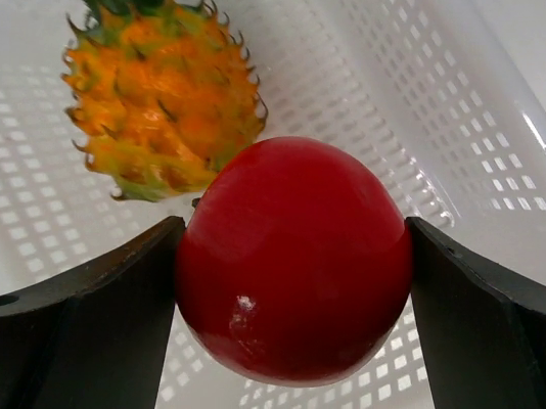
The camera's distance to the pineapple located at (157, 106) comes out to 7 inches.
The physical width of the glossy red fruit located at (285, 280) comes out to 3 inches.
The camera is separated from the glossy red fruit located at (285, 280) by 4 inches.
